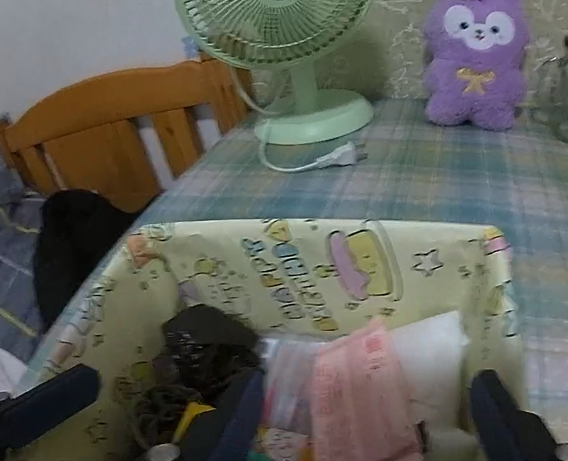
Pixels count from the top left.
Where along the depth axis is the spot at pixel (318, 275), counting from the camera? -> 193 millimetres
Need to know the nearer one: the spot at pixel (63, 343) or the spot at pixel (199, 367). -> the spot at pixel (63, 343)
What's the camera's distance to the spot at pixel (159, 192)? -> 896 millimetres
